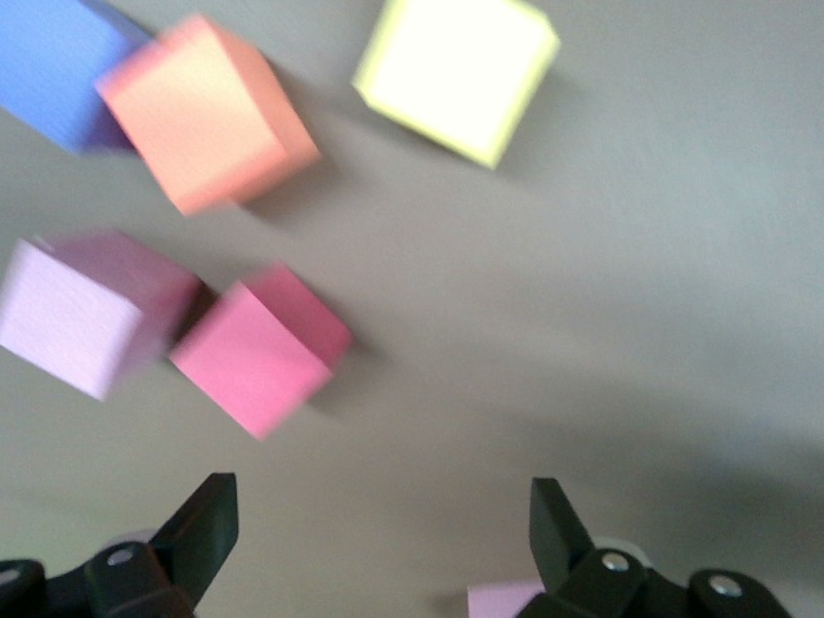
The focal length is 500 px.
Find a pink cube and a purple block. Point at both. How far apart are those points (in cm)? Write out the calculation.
Pink cube: at (271, 344), depth: about 25.1 cm
Purple block: at (93, 303), depth: about 24.6 cm
Difference in the image plane: about 9.0 cm
Depth difference = 25.1 - 24.6 = 0.5 cm
Distance = sqrt(difference in the image plane^2 + depth difference^2) = sqrt(9.0^2 + 0.5^2) = 9.0 cm
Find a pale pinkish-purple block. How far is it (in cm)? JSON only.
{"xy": [493, 599], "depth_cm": 35.7}
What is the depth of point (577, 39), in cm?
25.5
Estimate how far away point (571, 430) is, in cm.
32.1
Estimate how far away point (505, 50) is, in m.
0.207
